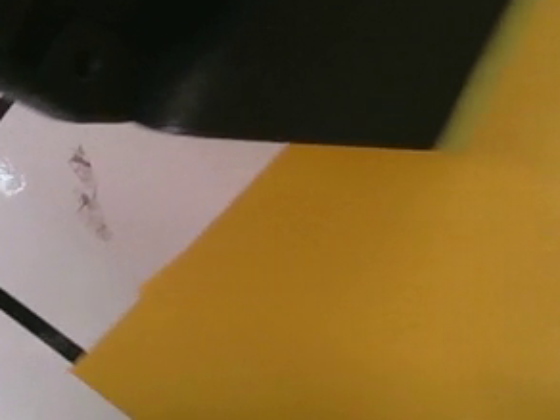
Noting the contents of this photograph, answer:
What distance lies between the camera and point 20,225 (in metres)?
0.171

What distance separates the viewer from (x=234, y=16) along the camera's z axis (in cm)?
7.2

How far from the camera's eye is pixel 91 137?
17.7 centimetres

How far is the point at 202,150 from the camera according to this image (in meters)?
0.175

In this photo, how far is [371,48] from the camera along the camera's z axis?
8.3 cm

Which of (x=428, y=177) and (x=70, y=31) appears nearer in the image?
(x=70, y=31)

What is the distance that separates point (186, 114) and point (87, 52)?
11 millimetres

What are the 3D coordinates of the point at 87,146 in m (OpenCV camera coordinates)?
(-0.046, -0.015, 0.176)

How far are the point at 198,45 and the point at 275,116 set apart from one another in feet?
0.036

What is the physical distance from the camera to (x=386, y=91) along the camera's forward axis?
8.6 cm

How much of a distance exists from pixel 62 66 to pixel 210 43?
0.047ft

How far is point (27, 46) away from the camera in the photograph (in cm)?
6.7

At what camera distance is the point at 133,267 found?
16.8 centimetres

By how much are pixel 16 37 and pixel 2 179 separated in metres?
0.117

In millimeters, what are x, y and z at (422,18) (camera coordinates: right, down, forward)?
(15, -21, 86)

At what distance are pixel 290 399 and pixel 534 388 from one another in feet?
0.152

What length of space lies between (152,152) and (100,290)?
3.4 centimetres

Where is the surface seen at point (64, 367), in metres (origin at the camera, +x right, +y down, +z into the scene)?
(-0.048, 0.035, 0.162)

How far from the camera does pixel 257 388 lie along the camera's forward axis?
15.3 centimetres

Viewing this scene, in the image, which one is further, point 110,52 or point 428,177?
point 428,177
